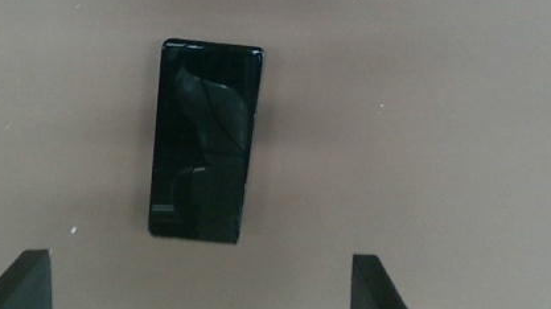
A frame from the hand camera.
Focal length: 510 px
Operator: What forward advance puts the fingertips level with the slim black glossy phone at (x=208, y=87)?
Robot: 8.0 inches.
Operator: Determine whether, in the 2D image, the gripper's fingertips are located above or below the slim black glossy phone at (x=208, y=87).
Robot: Below.
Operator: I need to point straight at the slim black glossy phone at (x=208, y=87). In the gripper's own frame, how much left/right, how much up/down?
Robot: Left by 0.4 inches / up by 1.2 inches.
